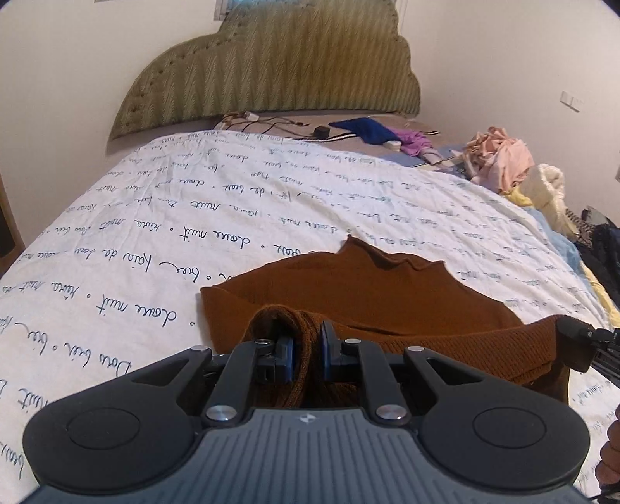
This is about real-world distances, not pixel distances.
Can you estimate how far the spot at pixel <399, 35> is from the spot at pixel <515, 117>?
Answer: ~1.056 metres
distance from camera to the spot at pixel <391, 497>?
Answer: Around 0.036 metres.
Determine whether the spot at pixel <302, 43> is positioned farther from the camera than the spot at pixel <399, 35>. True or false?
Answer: false
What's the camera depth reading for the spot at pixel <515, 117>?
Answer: 1.554 metres.
